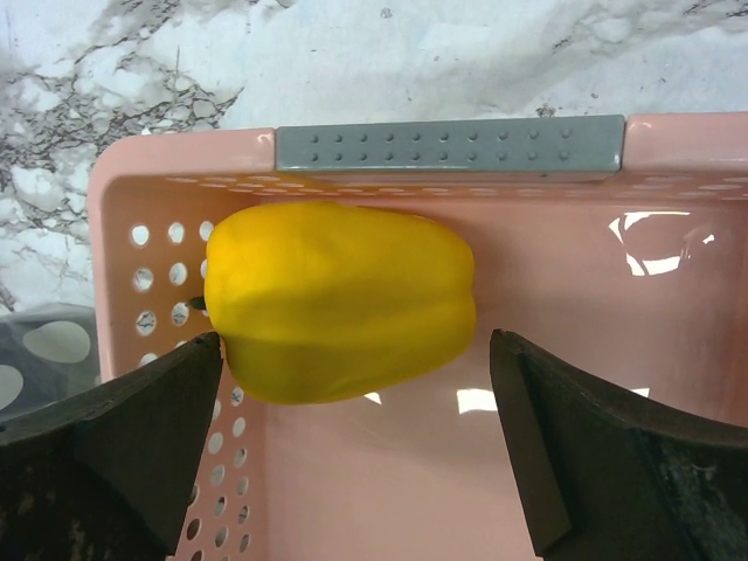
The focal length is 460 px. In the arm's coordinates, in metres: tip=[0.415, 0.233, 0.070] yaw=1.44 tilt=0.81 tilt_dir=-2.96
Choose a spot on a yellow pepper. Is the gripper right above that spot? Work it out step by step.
Yellow pepper: at (339, 302)
Where the gripper would land: (359, 343)
Error right in the picture ~ -0.003 m
Error up in the picture ~ 0.015 m
Picture right, in the arm's axes = (cos(yaw), sin(yaw)) = (cos(1.44), sin(1.44)) = (0.130, 0.991)
Picture up, in the arm's axes = (-sin(yaw), cos(yaw)) = (-0.991, 0.130)
Move = error right * picture right + error up * picture up = -0.003 * (0.130, 0.991) + 0.015 * (-0.991, 0.130) = (-0.015, -0.001) m
New position = tip + move = (0.415, 0.233) + (-0.015, -0.001) = (0.400, 0.232) m
Length of the move = sqrt((-0.015)**2 + (-0.001)**2) = 0.015 m
Lined up (within 0.02 m)? 0.015 < 0.02, so yes
